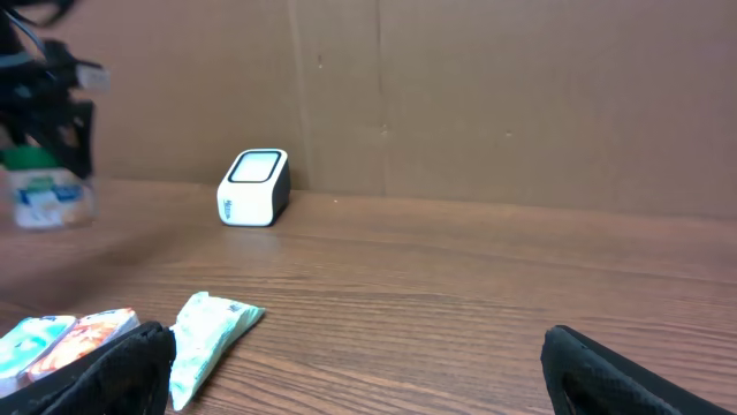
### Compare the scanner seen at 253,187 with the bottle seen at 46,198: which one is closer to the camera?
the bottle

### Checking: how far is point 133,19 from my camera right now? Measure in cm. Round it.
68 cm

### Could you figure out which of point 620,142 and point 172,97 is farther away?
point 172,97

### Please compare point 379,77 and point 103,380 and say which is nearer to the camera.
point 103,380

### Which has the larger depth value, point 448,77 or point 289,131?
point 289,131

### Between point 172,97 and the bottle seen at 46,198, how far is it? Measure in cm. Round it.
41 cm

